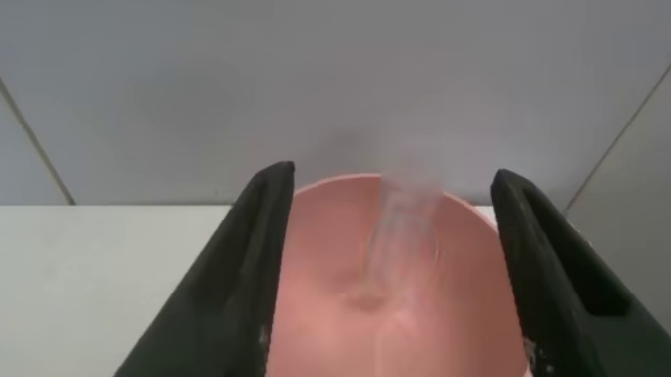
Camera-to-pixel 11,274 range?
Depth: 0.272 m.
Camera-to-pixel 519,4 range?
Depth: 0.224 m.
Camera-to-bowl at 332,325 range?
Depth: 0.246 m.
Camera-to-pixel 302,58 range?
Depth: 0.238 m.
